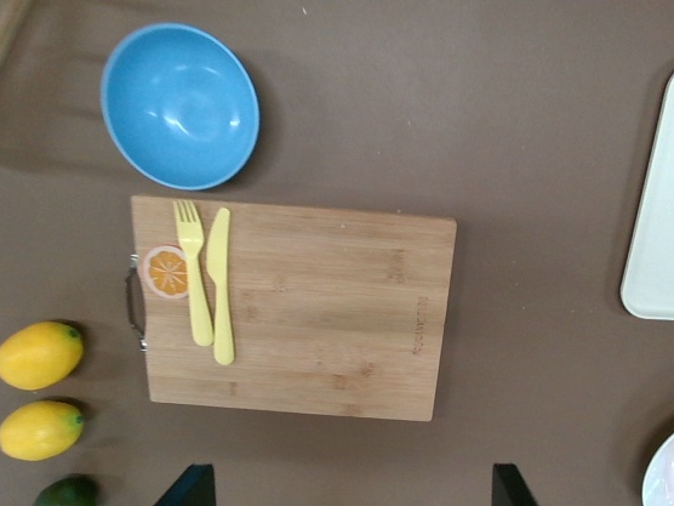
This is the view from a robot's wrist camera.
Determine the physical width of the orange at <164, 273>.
4.7 centimetres
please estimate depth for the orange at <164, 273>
48.9 centimetres
